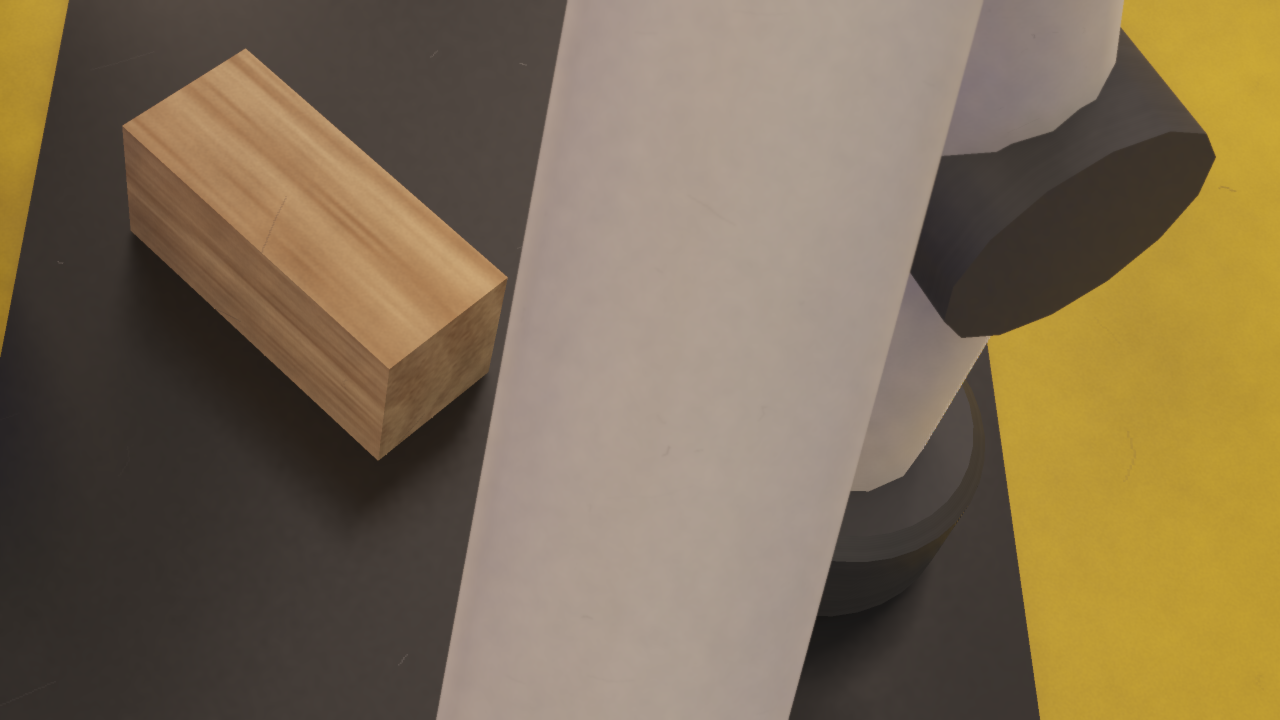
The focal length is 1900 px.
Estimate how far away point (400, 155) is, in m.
0.476
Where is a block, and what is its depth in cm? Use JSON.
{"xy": [312, 251], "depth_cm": 40.9}
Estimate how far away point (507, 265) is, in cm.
46.4
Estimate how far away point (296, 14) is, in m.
0.495
